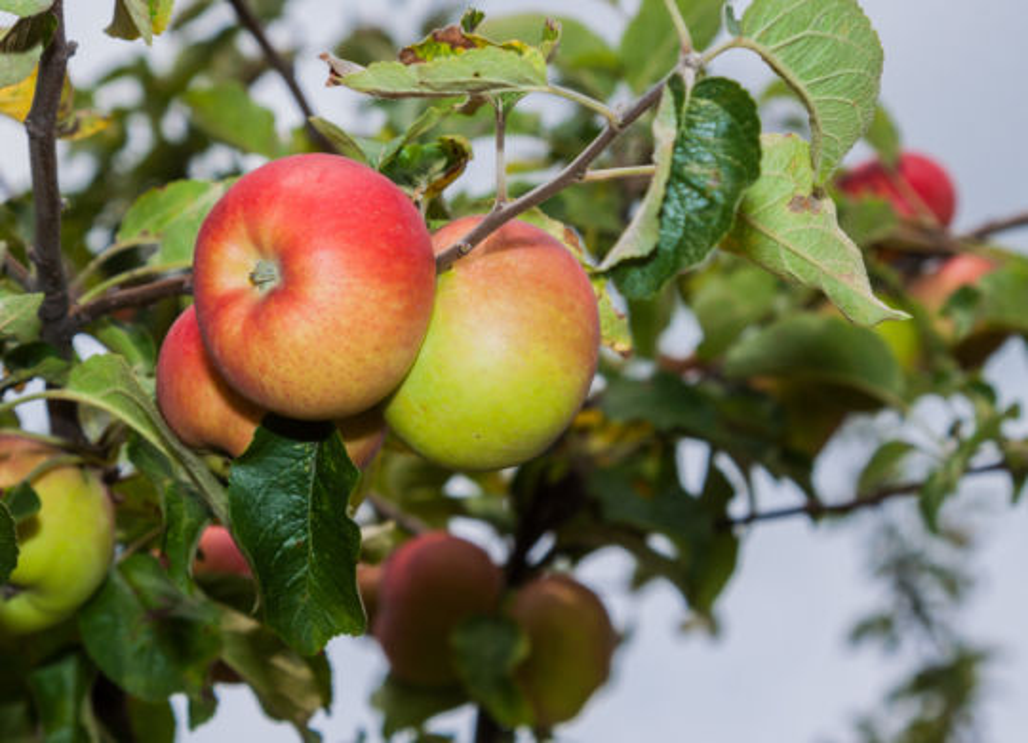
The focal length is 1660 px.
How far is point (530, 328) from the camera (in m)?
0.46
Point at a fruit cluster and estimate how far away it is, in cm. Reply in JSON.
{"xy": [374, 322], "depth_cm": 43.8}
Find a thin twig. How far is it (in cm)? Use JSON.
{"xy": [844, 503], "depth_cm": 84.0}
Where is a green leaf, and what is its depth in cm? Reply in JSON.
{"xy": [299, 532], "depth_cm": 47.6}
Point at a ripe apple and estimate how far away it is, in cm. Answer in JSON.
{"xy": [313, 286], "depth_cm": 43.7}
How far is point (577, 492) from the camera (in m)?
0.85
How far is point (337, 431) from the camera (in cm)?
47.4
